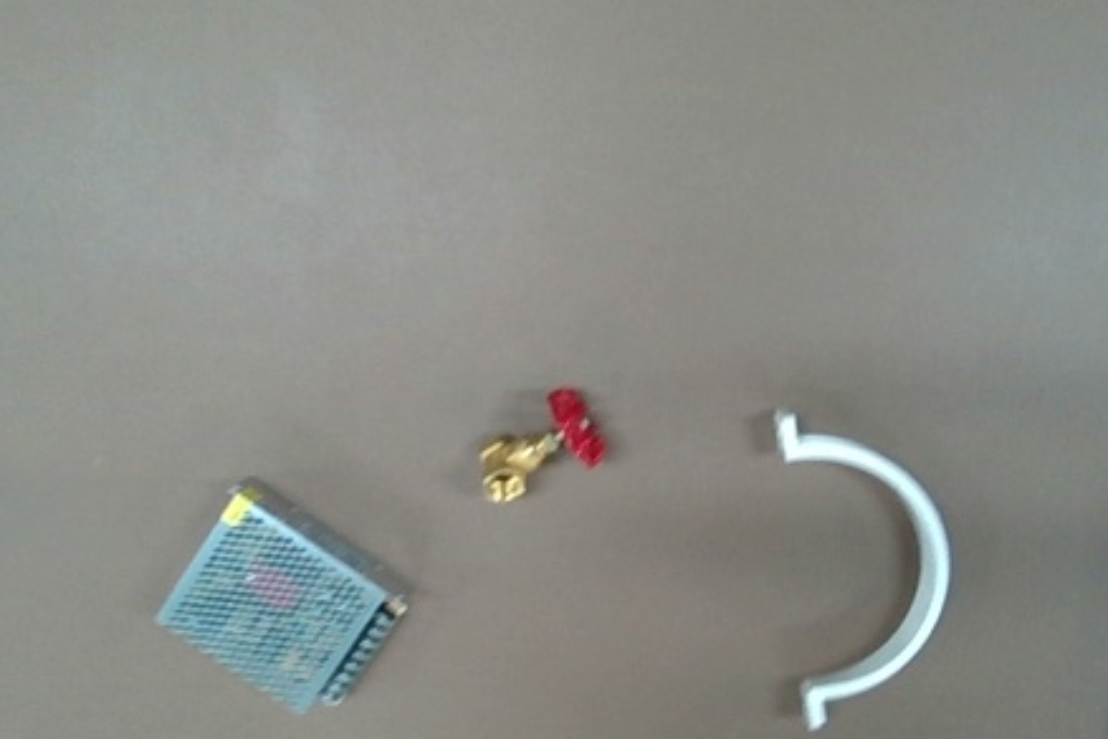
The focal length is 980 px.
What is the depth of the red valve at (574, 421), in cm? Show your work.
Real size ≈ 4.7 cm
Opposite edges: (560, 391), (594, 464)
Size in the image = √((594 - 560)² + (464 - 391)²) = 81 px
Distance from the camera = focal length × real size / size in the image = 980 × 4.7 / 81 = 56.9 cm
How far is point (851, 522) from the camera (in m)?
0.61
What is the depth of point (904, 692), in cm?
63.1
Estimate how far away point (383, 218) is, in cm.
59.6
